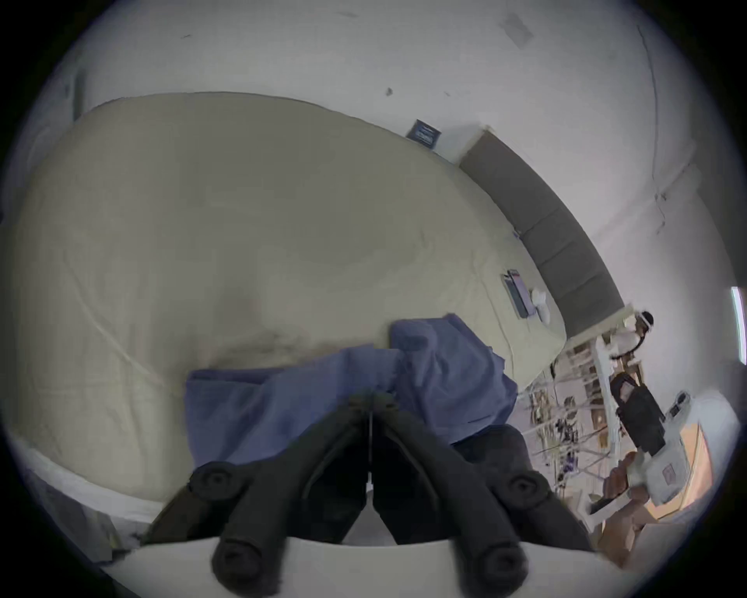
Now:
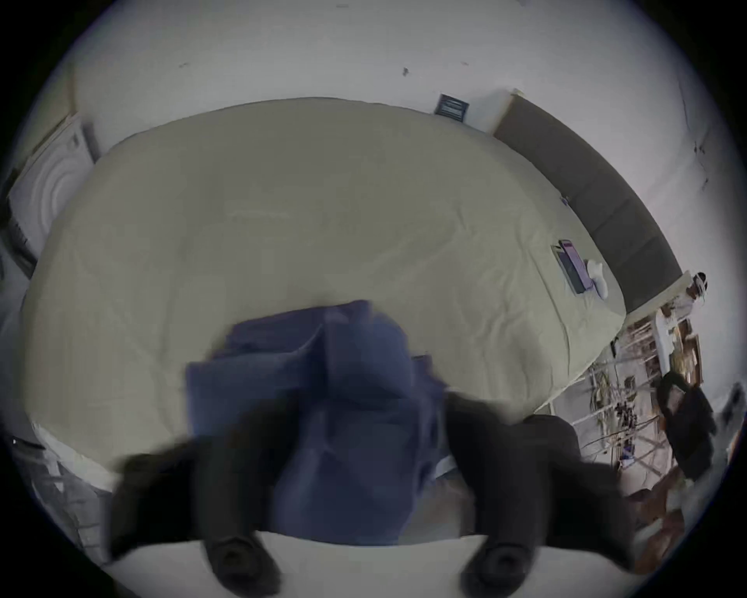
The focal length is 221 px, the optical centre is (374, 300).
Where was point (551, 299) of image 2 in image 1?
[497, 321]
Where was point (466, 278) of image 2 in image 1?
[425, 297]
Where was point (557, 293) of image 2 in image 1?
[503, 316]
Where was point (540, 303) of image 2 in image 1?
[488, 323]
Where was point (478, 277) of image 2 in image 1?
[435, 297]
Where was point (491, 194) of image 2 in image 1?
[451, 223]
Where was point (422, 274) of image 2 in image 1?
[388, 290]
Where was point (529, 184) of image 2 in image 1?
[485, 216]
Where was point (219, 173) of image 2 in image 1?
[201, 161]
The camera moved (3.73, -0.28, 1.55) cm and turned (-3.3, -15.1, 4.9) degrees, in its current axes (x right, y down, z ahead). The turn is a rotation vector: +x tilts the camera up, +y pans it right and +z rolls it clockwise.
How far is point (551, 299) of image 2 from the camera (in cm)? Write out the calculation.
Same point in image 1: (497, 321)
Lens distortion: too large to triangulate
Estimated depth ≈ 34.6 cm
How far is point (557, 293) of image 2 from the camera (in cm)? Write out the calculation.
Same point in image 1: (503, 316)
Lens distortion: too large to triangulate
Estimated depth ≈ 36.2 cm
